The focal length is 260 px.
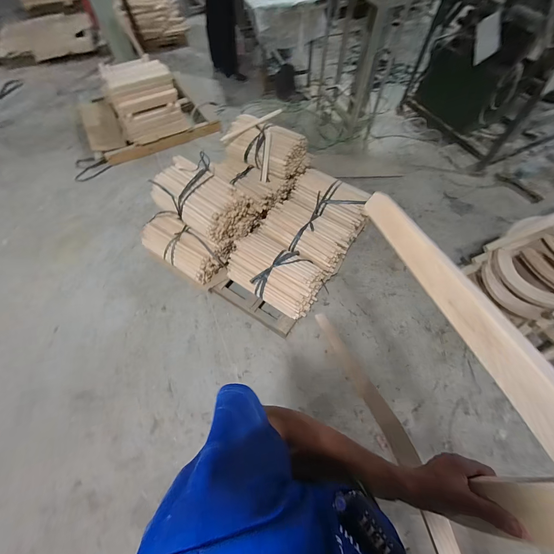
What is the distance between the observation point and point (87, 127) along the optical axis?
2.11 metres

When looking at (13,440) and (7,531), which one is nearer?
(7,531)

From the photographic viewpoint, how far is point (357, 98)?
197.6 cm

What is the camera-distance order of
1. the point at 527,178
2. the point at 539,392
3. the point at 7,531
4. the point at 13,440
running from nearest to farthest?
the point at 539,392 < the point at 7,531 < the point at 13,440 < the point at 527,178

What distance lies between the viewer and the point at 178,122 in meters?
2.13

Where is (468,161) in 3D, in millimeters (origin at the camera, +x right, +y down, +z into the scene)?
(1508, -911, 2019)

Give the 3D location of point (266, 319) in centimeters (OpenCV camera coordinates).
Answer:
(-5.8, 23.1, 140.9)

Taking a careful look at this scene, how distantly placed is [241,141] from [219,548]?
5.795 ft

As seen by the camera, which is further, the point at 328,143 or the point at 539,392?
the point at 328,143

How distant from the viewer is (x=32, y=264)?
1.64 m

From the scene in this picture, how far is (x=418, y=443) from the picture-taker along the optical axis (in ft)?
3.87

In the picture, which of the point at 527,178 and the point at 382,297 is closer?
the point at 382,297

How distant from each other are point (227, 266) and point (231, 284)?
16.1 cm

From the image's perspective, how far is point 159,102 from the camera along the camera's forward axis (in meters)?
2.00

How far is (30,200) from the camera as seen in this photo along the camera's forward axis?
1.84 metres

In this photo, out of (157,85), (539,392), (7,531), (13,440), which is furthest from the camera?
(157,85)

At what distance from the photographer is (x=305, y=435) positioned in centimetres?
35.6

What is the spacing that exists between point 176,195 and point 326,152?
1295mm

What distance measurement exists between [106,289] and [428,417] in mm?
1875

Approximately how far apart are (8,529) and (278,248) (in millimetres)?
1683

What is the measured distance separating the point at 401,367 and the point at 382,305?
364 millimetres

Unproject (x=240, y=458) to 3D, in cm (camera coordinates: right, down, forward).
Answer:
(-2.7, 13.8, 19.5)

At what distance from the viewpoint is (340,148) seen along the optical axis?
6.892ft
